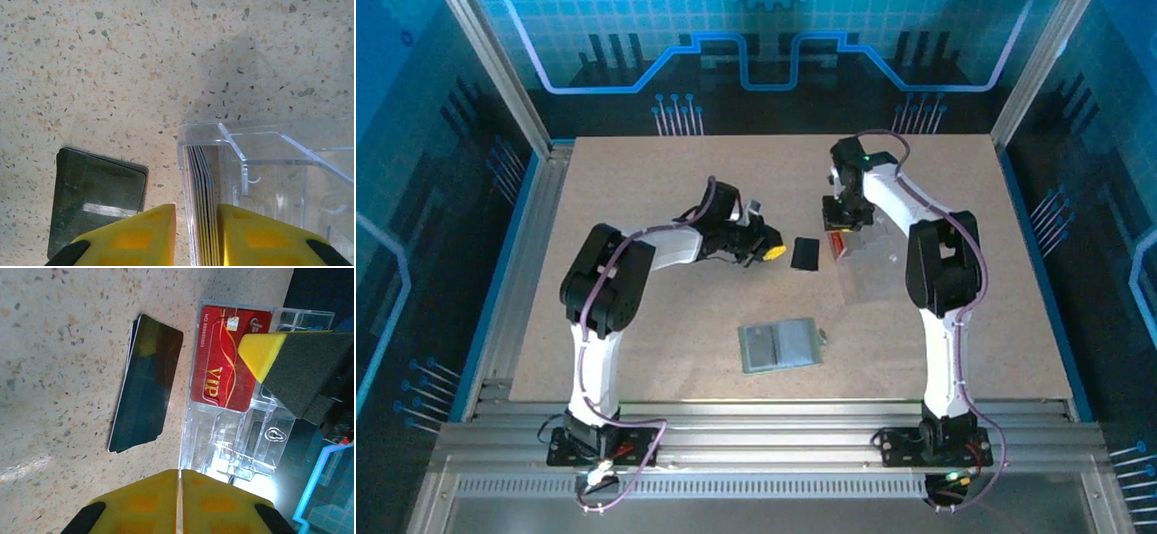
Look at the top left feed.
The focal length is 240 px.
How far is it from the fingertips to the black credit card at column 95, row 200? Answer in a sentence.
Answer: Distance is 81 mm.
